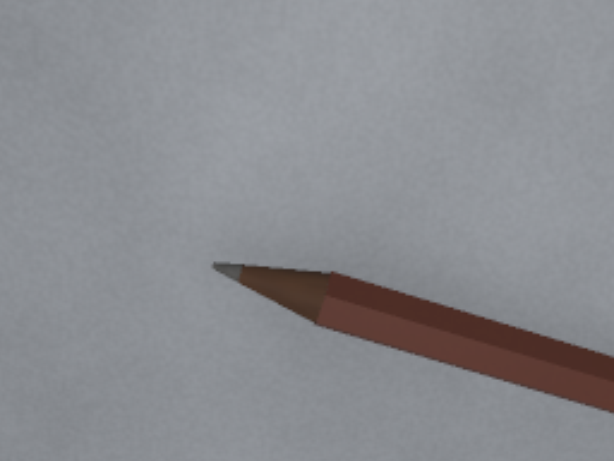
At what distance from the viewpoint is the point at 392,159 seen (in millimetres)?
133

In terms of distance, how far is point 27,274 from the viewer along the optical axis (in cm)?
14.1

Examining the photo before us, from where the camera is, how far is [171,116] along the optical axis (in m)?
0.133

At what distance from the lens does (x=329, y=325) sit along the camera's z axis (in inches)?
5.24

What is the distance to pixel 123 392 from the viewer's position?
0.477ft

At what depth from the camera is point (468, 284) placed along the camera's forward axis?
138mm

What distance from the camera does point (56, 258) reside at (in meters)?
0.140
